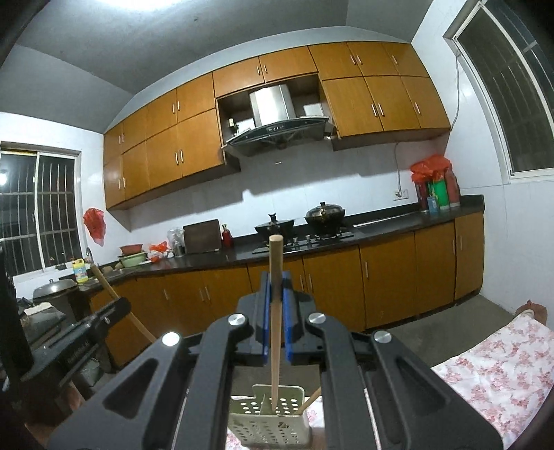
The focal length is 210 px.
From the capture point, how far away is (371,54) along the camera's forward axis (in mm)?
1306

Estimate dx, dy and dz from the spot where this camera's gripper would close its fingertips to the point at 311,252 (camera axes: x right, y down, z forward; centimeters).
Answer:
(22.8, 13.3, 122.4)

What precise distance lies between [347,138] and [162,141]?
164.4cm

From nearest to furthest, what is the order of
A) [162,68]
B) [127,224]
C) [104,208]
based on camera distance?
[162,68] < [104,208] < [127,224]

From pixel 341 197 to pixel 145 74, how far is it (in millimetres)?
2436

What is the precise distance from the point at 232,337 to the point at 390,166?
208.6 cm

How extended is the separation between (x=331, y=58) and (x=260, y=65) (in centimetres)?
63.3

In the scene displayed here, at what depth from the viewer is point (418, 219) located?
4.494 feet

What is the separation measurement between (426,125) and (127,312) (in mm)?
2039

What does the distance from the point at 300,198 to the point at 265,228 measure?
0.520 m

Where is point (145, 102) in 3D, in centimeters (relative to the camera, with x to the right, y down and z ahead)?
(-144.6, -137.0, 173.4)

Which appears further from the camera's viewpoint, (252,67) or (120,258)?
(120,258)

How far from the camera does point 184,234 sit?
2060 millimetres

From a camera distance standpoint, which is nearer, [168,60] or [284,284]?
[284,284]

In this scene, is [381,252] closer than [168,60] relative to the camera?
Yes

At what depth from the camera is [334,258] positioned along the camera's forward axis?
4.364 ft

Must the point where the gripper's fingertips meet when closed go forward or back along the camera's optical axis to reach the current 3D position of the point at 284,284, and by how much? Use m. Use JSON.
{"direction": "back", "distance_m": 0.021}

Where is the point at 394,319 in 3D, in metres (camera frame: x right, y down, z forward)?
(0.886, 0.697, 1.294)

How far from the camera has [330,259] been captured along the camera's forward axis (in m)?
1.335

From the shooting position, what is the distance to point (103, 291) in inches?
48.26

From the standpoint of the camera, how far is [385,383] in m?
0.045

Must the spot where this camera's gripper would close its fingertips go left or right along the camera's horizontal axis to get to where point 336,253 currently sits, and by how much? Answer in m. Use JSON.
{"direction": "right", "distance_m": 0.390}

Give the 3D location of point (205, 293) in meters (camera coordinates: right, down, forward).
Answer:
(-0.533, 0.511, 1.501)

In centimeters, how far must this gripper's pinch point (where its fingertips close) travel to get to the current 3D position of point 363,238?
128.9

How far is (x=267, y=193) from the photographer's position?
1950 mm

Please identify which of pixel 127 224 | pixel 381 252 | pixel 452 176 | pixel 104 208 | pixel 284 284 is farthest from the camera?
pixel 127 224

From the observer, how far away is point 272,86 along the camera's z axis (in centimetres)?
154.6
